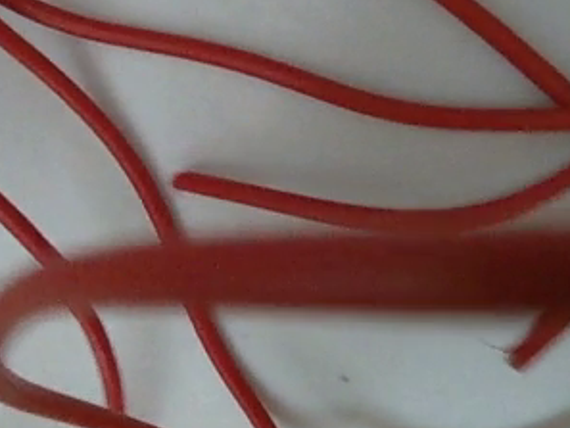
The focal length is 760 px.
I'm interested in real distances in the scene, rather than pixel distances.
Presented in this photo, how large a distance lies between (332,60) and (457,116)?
1.9 centimetres

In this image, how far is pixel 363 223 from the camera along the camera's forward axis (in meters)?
0.109

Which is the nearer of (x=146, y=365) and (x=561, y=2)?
(x=561, y=2)

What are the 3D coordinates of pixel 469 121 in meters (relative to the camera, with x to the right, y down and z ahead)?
(0.024, -0.012, 0.102)

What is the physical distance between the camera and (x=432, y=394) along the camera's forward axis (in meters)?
0.115

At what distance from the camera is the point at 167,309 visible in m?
0.121

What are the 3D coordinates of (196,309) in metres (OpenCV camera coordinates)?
(-0.014, 0.015, 0.120)

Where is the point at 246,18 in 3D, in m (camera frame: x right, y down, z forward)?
(-0.005, -0.027, 0.106)

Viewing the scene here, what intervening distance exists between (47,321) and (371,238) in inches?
2.28

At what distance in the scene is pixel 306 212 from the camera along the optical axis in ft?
0.358

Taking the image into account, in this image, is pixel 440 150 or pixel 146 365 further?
pixel 146 365

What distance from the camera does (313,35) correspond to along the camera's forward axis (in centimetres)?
10.5

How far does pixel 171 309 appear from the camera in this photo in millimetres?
121

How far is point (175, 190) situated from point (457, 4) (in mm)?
49

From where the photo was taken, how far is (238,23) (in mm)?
106

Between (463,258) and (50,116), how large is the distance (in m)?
0.066

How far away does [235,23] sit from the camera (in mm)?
106

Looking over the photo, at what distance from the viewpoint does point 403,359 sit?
115 millimetres

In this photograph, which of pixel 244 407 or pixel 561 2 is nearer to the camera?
pixel 561 2

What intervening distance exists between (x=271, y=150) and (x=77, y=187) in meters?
0.032

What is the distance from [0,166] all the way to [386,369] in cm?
7.0
